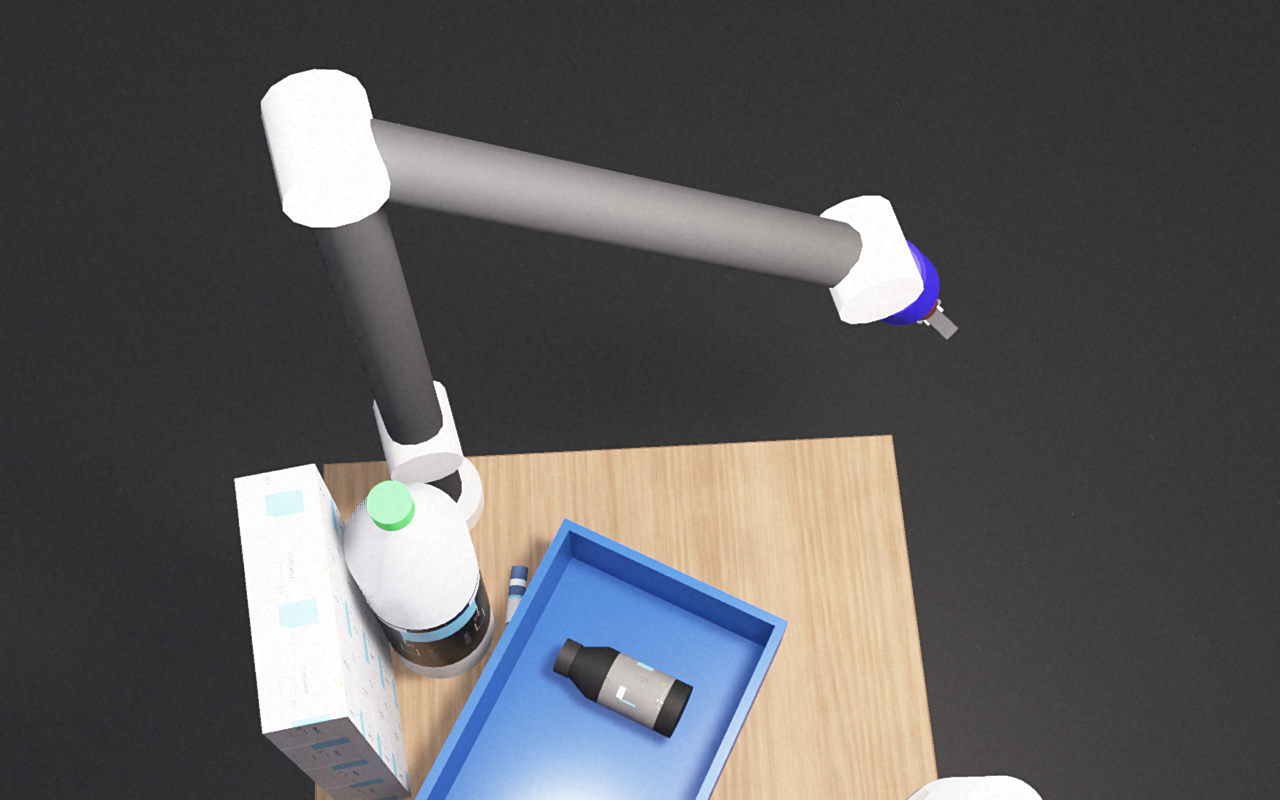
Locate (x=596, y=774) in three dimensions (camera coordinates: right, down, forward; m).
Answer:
(-0.035, 0.304, 1.249)

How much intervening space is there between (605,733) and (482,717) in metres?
0.102

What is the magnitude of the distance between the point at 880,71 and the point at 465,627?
138.6cm

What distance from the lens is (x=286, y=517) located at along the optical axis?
1.013 meters

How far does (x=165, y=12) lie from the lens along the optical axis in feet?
7.653

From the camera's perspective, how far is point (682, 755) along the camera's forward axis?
4.118 feet

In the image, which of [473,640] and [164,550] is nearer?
[473,640]

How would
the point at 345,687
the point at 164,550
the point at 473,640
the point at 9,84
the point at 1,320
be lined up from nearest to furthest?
the point at 345,687
the point at 473,640
the point at 164,550
the point at 1,320
the point at 9,84

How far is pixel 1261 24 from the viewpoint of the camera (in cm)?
233.5

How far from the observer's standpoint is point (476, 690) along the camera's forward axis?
3.948ft

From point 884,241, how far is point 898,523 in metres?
0.419

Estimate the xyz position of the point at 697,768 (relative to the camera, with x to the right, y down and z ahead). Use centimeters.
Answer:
(4.7, 30.0, 125.1)

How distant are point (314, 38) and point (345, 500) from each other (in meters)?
1.180

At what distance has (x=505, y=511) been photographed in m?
1.342

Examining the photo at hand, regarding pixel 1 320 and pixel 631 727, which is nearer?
pixel 631 727

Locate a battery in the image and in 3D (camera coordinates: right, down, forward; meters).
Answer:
(516, 589), at (-0.104, 0.160, 1.299)

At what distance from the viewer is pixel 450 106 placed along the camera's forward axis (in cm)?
226.7

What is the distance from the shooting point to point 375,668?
1159 millimetres
